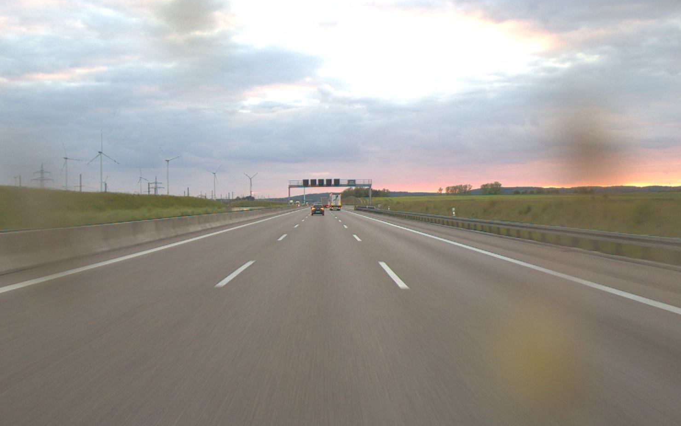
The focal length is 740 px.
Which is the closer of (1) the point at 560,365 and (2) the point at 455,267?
(1) the point at 560,365

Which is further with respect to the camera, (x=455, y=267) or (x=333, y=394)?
(x=455, y=267)

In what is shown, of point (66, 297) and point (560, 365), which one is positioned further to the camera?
point (66, 297)

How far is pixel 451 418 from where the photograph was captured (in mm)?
5328

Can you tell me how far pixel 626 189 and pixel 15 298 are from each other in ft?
83.3

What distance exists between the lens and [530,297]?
1238 cm

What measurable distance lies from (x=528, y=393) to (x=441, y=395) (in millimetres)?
710

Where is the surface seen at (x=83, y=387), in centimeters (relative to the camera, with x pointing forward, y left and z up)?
(623, 215, -138)

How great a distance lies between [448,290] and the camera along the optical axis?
13206mm

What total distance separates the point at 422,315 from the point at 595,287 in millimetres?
5259

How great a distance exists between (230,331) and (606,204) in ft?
89.9

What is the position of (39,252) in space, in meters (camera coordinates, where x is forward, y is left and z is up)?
(17.79, 7.18, -0.88)

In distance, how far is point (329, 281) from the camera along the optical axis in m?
14.6

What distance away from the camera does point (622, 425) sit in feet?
17.0

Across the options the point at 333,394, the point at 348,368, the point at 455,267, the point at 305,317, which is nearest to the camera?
the point at 333,394

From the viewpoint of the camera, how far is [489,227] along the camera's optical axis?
42551 mm

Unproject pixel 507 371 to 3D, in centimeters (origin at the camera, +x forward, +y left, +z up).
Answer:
(681, -152, -138)

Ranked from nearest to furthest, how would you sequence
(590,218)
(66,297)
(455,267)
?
(66,297) < (455,267) < (590,218)

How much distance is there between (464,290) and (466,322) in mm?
3661

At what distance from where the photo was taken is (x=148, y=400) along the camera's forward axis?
18.8ft

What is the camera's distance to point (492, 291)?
13.2 meters

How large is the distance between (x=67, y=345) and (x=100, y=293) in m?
4.79

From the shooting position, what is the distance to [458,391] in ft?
20.1
